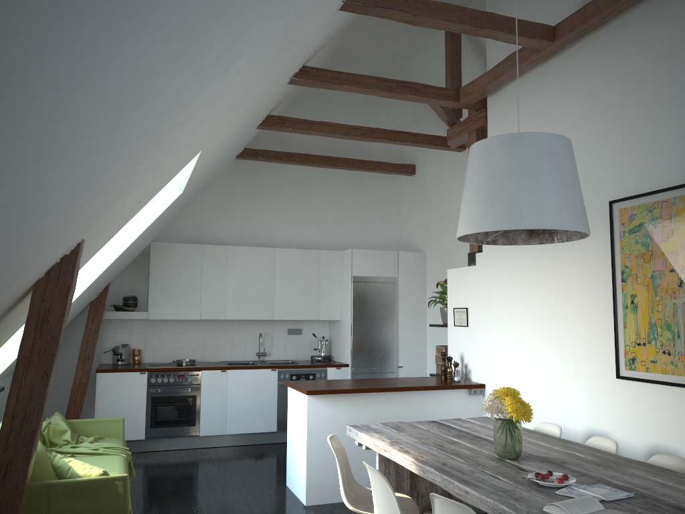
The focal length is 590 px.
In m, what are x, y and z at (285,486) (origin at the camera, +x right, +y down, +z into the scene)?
(-0.51, 2.05, 5.30)

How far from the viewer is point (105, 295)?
663 cm

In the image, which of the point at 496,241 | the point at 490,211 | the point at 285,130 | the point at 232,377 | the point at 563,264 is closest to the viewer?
the point at 490,211

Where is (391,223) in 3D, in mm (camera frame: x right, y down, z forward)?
(712, -479, 8590)

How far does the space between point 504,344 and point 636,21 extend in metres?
2.66

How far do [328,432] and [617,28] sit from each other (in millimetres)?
3696

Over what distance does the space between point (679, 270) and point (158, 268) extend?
544 centimetres

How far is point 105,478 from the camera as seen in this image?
132 inches

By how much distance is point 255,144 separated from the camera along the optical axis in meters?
8.01

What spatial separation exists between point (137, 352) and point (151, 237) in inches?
61.5

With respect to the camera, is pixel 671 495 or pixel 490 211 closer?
pixel 671 495

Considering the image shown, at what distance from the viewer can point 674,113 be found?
11.8ft

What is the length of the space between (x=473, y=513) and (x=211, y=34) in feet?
6.38

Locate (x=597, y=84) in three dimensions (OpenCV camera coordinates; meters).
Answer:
(1.81, -1.22, 4.20)

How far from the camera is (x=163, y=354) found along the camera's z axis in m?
7.37

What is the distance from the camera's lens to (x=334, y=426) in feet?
16.1

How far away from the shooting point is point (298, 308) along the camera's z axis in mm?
7529

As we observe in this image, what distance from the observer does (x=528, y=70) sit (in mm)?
4957

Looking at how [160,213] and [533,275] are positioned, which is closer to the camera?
[533,275]

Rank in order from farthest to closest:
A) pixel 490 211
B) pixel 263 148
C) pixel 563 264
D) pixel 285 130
pixel 263 148, pixel 285 130, pixel 563 264, pixel 490 211

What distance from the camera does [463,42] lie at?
6.66 meters

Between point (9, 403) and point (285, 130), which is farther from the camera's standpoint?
point (285, 130)

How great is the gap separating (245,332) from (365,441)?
429 cm
